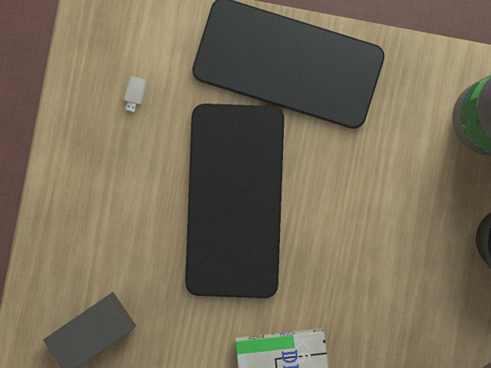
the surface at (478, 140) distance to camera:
995 mm.
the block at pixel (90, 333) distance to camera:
1020 mm.
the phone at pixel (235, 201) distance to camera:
1056 mm.
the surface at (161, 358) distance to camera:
1062 mm.
